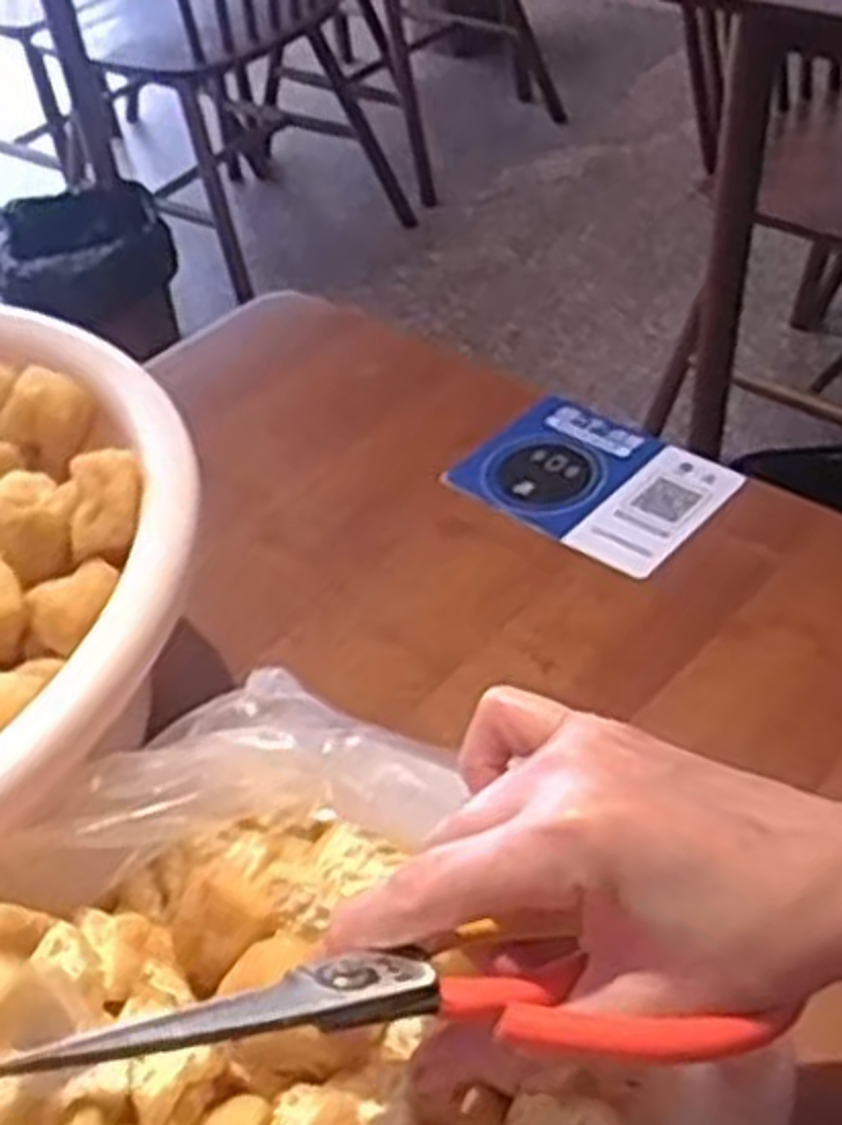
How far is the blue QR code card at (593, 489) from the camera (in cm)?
63.1
